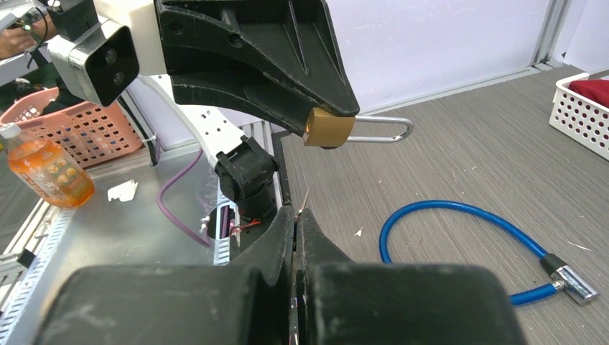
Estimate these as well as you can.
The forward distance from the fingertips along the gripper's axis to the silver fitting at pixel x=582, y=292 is 0.041 m.
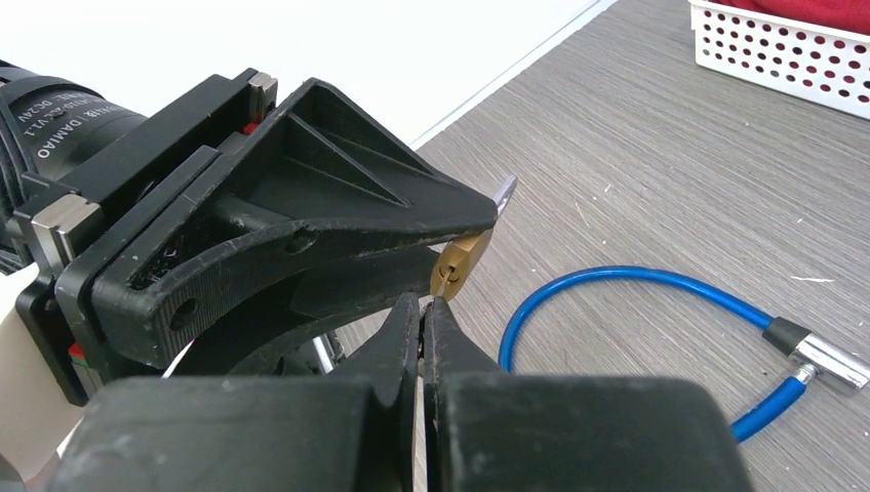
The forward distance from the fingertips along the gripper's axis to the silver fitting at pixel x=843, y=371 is 0.042 m.
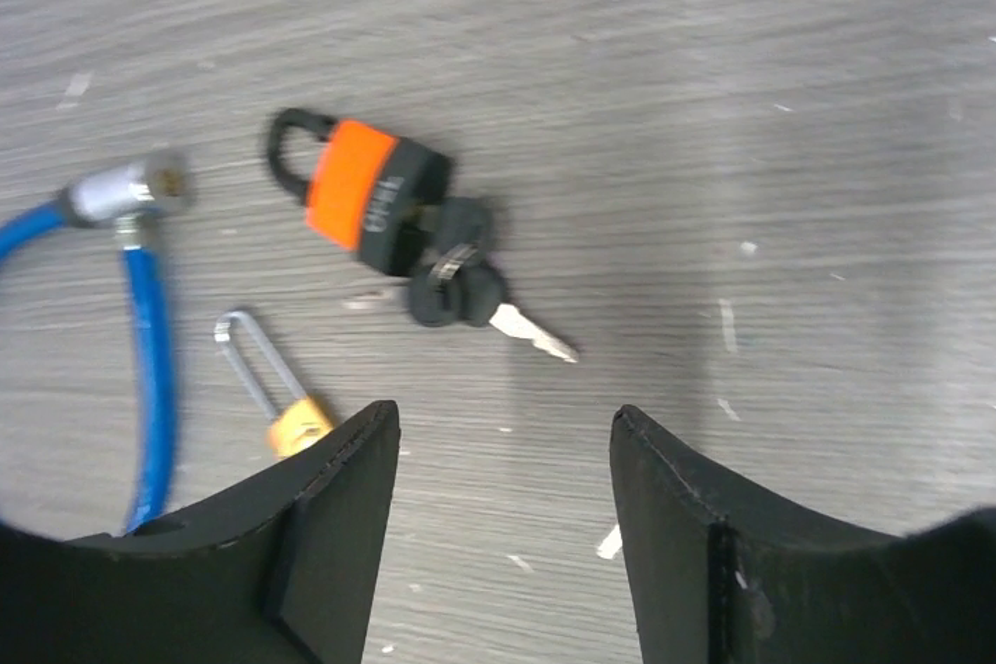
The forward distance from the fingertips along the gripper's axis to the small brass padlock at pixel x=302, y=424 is 0.049 m.
